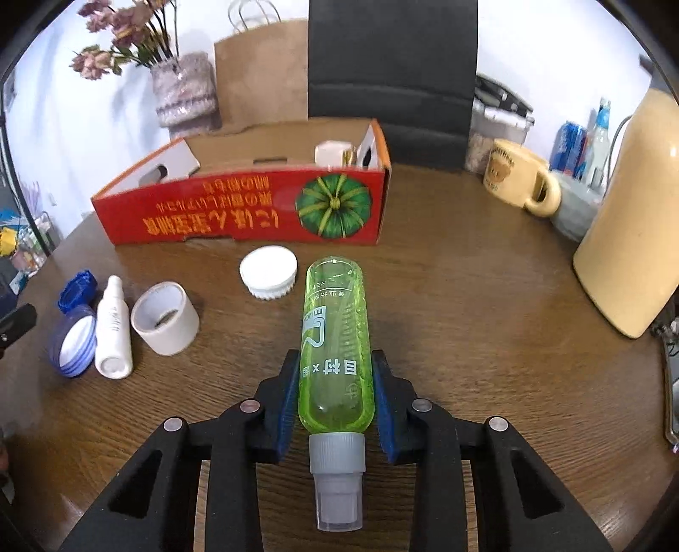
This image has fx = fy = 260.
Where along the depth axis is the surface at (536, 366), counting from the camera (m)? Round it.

0.13 m.

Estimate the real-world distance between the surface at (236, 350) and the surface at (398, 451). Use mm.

Around 118 mm.

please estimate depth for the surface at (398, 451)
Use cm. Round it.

It's about 6 cm away.

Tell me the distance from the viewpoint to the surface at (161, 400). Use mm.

121 mm, roughly.

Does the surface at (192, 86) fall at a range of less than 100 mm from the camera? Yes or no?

no

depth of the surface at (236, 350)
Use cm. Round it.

15 cm or so.

